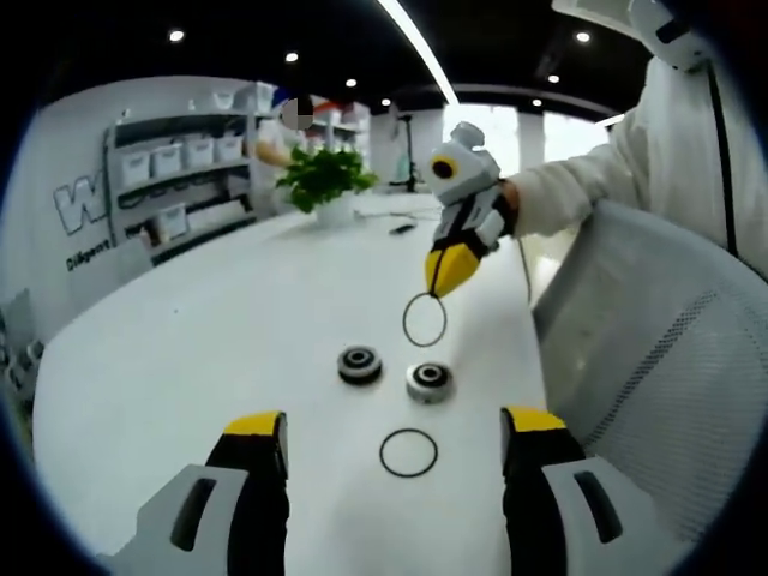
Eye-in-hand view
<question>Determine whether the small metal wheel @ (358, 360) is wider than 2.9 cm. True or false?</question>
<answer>true</answer>
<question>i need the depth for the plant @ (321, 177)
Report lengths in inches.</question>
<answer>29.6 in</answer>
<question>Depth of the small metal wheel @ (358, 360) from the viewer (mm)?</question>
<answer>233 mm</answer>
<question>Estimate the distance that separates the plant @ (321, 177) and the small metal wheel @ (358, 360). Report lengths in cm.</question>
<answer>71.0 cm</answer>
